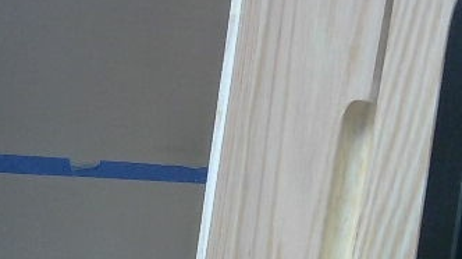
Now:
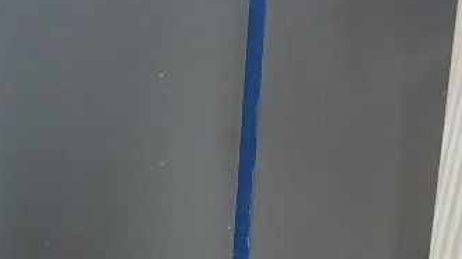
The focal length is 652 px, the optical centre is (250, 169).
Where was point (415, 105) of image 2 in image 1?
out of view
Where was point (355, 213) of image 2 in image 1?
[104, 83]
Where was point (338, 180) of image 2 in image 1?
[84, 43]
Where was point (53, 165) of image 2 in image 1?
out of view
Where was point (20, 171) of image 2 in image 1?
out of view
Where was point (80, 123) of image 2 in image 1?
out of view
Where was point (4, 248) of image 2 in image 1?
out of view
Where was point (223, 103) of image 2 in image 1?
out of view
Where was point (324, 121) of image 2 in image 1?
out of view
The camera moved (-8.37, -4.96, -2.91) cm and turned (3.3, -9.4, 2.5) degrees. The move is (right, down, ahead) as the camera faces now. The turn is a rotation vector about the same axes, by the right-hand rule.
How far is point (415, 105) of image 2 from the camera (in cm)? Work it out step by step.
In image 1: out of view, so can't triangulate
Depth ≈ 38.8 cm
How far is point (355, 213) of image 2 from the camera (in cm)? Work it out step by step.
In image 1: (104, 83)
Lens distortion: small
With the camera's turn undone = (104, 83) rotated by (-3.3, 9.4, -2.5) degrees = (211, 127)
Shift in x = 211 − 355 = -144 px
Pixels from centre = 211 − 250 = -39 px
Depth = (focal length × move right − pixels from centre × move ahead) ÷ shift = (652 × (-8.37) − (-39) × (-2.91)) ÷ (-144) = (-5457.24 − 113.49) ÷ (-144) = -5570.73 ÷ (-144) = 38.7 cm
